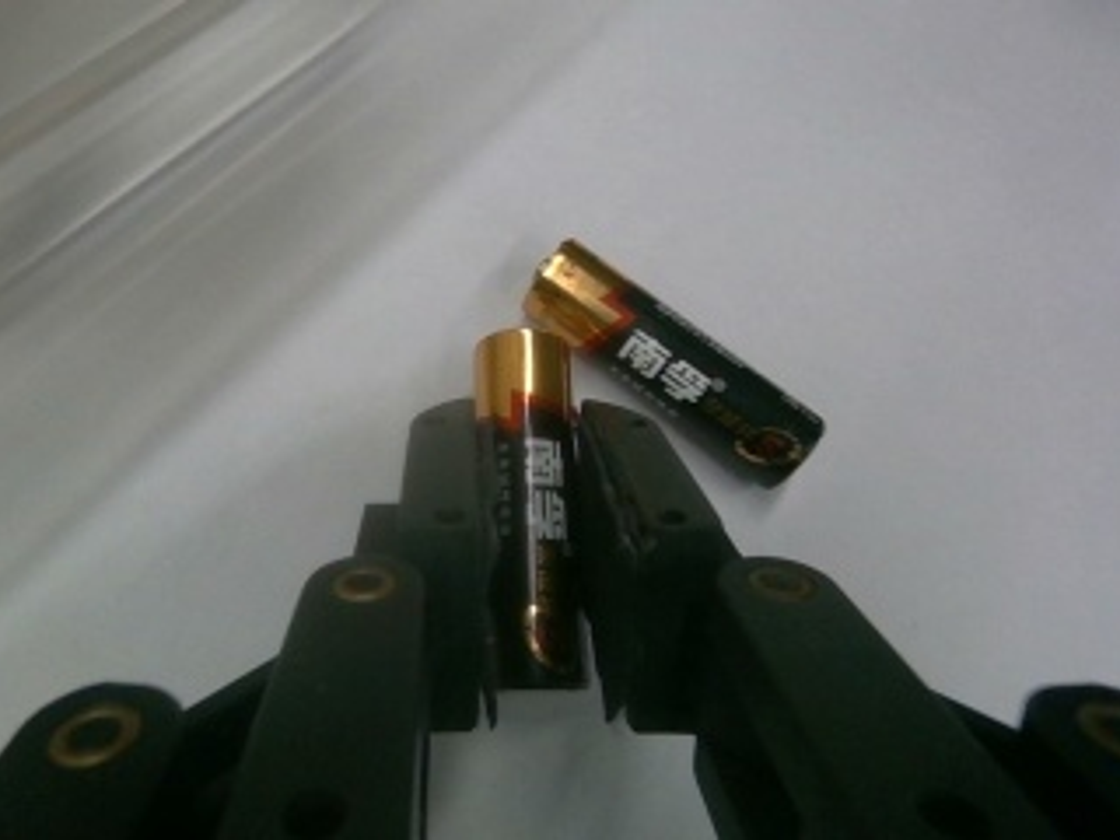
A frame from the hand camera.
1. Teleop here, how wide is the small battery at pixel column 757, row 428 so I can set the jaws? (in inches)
Approximately 0.5 in.
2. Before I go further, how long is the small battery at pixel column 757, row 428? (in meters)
Approximately 0.049 m.
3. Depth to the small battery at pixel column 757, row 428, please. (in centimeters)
Approximately 11.3 cm.
